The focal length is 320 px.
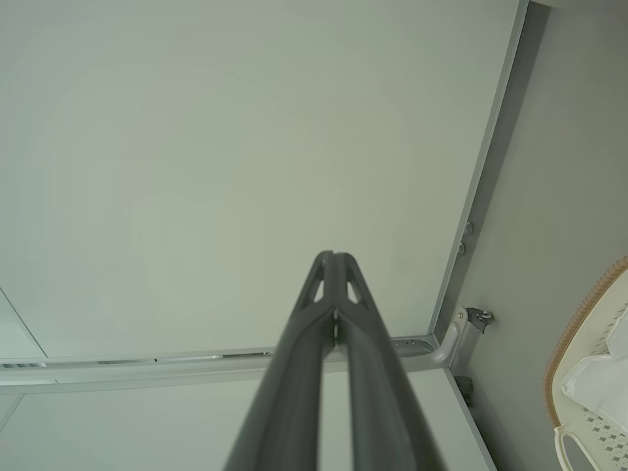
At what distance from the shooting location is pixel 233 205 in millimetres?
722

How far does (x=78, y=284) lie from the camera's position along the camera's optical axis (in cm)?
78.9

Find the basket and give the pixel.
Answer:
(587, 314)

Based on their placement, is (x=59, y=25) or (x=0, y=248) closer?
(x=59, y=25)

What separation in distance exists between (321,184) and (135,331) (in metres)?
0.65

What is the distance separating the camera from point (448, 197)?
0.75m

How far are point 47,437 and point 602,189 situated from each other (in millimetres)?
1217

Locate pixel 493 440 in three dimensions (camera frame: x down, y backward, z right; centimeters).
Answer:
(52.6, -79.5, 46.0)

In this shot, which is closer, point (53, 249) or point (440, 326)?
point (53, 249)

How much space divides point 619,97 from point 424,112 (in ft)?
1.01

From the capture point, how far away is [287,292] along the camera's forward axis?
0.86m

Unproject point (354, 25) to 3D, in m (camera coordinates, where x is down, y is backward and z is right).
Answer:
(-0.372, -0.559, 0.072)

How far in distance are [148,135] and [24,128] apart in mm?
221

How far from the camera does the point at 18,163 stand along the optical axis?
628 mm

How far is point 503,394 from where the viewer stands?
29.75 inches

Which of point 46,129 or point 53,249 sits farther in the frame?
point 53,249

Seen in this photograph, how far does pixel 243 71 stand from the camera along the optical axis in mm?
589

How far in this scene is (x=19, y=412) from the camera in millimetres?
764
